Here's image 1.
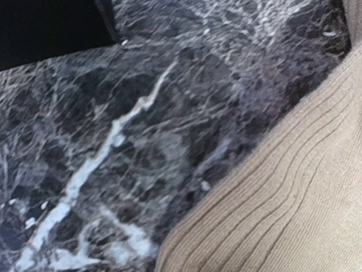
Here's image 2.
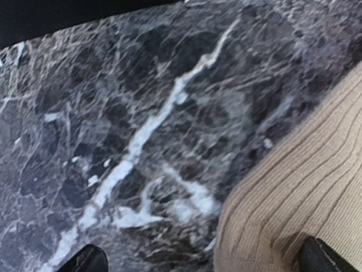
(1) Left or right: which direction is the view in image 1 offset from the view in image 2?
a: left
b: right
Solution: b
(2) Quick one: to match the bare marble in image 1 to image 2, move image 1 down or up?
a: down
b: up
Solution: b
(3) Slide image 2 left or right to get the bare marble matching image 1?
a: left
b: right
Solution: a
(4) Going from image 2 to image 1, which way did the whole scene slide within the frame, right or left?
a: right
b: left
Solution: b
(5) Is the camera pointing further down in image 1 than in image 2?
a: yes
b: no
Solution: b
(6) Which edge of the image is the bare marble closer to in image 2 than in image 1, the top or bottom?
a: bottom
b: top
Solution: b
